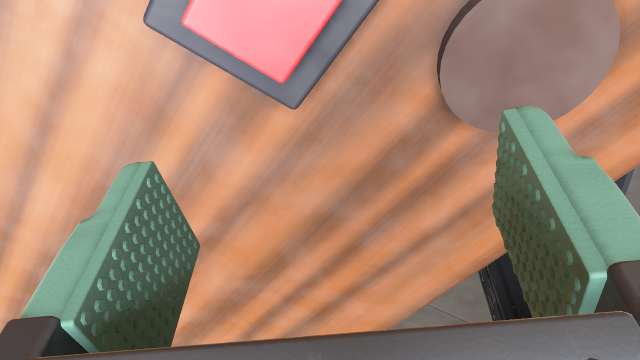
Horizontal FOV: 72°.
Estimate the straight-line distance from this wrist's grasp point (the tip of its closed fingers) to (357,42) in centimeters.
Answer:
14.8

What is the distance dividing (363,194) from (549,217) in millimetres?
246

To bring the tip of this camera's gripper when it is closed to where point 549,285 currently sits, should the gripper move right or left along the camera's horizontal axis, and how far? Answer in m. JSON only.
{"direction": "right", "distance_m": 0.045}

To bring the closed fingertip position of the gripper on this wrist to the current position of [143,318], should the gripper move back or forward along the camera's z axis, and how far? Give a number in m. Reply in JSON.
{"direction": "back", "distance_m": 0.020}

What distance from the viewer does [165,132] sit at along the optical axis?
0.299 m

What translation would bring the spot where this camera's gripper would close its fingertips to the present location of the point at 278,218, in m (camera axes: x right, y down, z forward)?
(-0.036, 0.029, 0.221)

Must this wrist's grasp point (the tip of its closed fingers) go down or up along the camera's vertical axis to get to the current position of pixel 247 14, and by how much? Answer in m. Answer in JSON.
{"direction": "up", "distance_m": 0.082}

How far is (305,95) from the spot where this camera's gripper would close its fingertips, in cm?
13.5

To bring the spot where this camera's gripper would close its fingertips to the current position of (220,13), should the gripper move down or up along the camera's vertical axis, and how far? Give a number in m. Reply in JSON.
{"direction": "up", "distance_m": 0.082}

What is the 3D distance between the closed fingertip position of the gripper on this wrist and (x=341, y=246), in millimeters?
248

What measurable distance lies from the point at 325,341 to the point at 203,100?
0.789 ft

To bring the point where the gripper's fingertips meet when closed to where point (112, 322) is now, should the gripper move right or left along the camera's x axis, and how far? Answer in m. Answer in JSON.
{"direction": "left", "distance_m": 0.049}

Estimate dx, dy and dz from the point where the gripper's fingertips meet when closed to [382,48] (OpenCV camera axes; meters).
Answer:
(0.033, -0.078, 0.125)

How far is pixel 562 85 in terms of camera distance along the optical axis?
25.8 cm

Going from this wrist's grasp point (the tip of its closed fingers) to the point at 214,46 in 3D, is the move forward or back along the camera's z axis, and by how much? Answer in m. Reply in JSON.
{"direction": "forward", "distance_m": 0.105}

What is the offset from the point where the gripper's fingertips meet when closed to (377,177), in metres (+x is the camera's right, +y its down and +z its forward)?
(0.039, -0.004, 0.190)

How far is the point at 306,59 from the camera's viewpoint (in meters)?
0.240

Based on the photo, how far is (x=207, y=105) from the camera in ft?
0.932

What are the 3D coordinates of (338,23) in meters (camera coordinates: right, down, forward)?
(0.009, -0.080, 0.227)

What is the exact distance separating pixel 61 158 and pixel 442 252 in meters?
0.305
